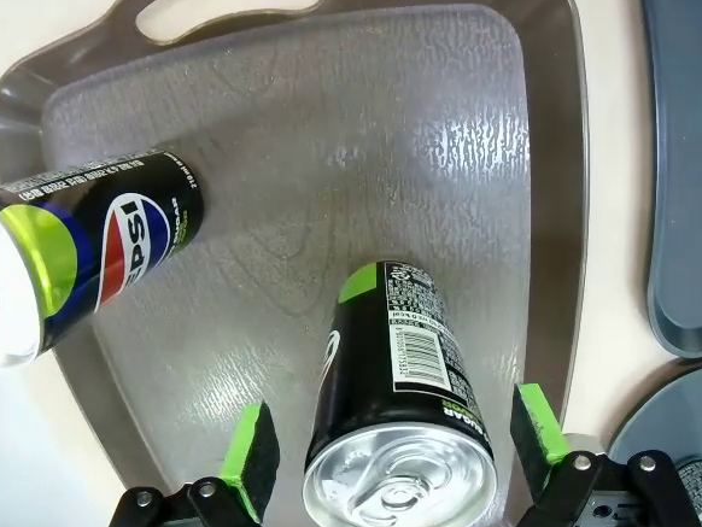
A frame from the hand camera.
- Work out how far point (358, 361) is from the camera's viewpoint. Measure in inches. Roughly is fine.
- approximately 5 in
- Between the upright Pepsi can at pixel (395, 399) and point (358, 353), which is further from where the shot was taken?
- point (358, 353)
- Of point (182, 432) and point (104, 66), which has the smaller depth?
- point (104, 66)
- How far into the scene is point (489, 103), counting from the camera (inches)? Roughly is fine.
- approximately 7 in
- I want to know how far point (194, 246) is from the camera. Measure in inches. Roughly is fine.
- approximately 8 in
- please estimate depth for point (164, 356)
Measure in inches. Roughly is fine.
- approximately 9 in
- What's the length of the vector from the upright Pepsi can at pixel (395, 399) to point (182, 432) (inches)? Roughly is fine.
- approximately 8 in
